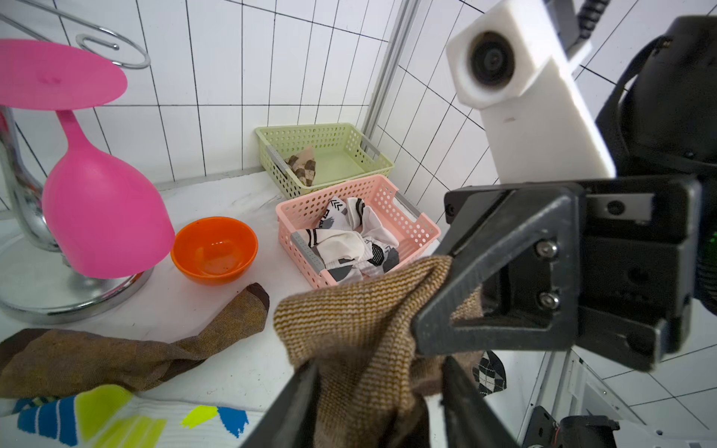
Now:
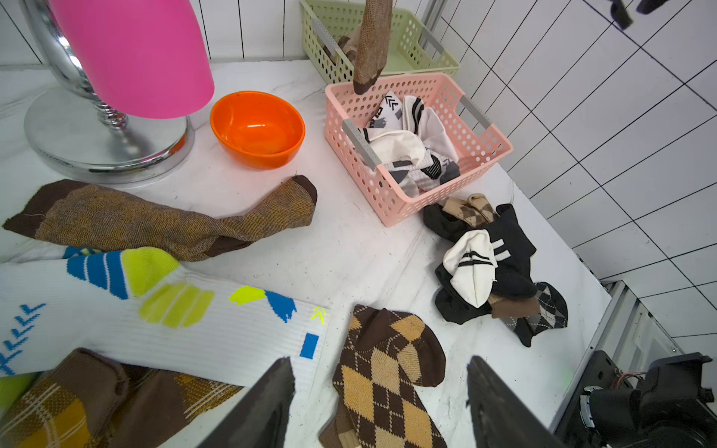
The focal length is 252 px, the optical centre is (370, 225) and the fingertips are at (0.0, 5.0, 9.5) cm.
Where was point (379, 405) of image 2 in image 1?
out of view
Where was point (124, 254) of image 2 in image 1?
[78, 398]
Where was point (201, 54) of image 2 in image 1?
[161, 218]
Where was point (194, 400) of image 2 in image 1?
out of view
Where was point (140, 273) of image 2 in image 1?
[92, 414]
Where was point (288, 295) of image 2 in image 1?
[240, 407]
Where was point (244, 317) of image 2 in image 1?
[195, 441]
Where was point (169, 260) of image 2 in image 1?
[122, 394]
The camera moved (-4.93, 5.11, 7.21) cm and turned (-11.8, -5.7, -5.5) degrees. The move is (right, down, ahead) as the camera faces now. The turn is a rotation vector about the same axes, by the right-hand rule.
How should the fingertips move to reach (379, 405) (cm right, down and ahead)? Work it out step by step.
In image 1: out of view, so can't triangulate
Estimated depth ≈ 26.0 cm
Right of the camera ≈ 0.9 cm
Down from the camera ≈ 17.5 cm
From the fingertips = (right, down, depth) - fingertips = (0.9, 17.5, 26.0) - (0.0, 5.0, 9.5) = (0.9, 12.5, 16.5) cm
Is that point where the fingertips would close? no
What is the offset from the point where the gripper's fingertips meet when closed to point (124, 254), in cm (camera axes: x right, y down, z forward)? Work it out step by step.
In image 1: (78, 398)
Lens distortion: small, but non-square pixels can throw off triangulation
Estimated depth ≈ 22.7 cm
Right of the camera ≈ -22.4 cm
Down from the camera ≈ 2.4 cm
From the fingertips = (right, down, depth) - fingertips = (-22.4, 2.4, 22.7) - (0.0, 5.0, 9.5) = (-22.4, -2.6, 13.2) cm
Is that point where the fingertips would close? no
